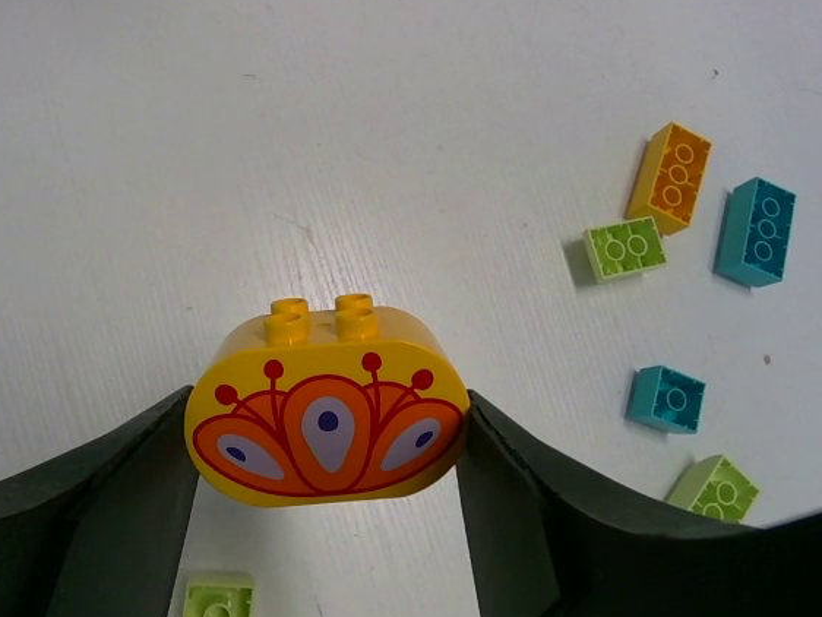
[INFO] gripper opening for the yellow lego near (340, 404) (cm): 6
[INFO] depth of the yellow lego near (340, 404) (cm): 12
